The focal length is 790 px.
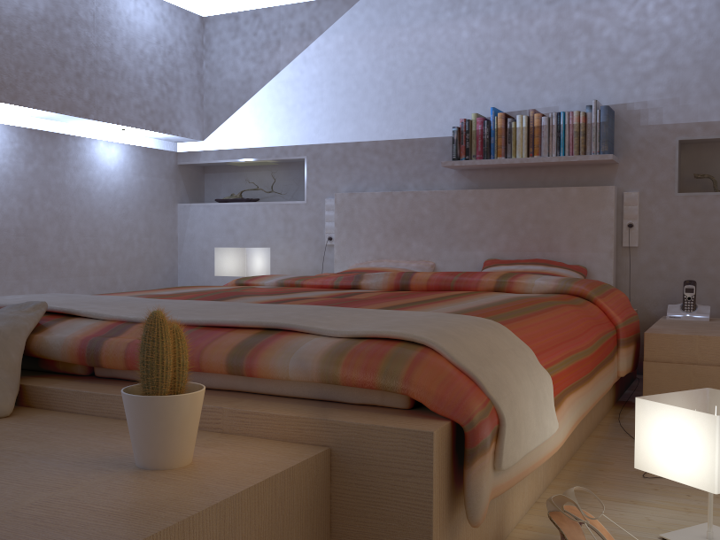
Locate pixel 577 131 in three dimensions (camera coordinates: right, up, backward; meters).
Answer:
(1.12, 0.71, -4.03)

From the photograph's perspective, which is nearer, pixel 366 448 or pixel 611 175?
pixel 366 448

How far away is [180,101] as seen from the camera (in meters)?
5.10

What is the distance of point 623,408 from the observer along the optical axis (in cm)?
329

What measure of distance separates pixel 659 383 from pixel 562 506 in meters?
1.59

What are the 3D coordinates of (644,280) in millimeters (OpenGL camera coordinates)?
(1490, -53, -4100)

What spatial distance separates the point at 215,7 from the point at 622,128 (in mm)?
2788

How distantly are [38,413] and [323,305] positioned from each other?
36.9 inches

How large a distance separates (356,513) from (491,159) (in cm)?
302

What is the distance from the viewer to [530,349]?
1.98 meters

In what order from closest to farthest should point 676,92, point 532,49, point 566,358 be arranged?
point 566,358 → point 676,92 → point 532,49

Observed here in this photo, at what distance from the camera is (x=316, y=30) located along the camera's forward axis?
4917 millimetres

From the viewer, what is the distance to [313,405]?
5.30 feet

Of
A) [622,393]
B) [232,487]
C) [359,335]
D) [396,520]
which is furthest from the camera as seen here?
[622,393]

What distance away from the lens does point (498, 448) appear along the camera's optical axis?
155 cm

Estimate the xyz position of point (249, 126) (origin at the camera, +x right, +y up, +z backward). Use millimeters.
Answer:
(-726, 944, -5161)

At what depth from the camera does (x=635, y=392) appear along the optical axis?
364cm

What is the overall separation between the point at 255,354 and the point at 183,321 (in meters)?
0.31

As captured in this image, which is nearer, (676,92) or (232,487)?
(232,487)

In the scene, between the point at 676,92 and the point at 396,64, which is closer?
the point at 676,92

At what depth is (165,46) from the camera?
4.96m

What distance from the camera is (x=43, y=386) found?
5.98 ft

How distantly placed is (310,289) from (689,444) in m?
2.11
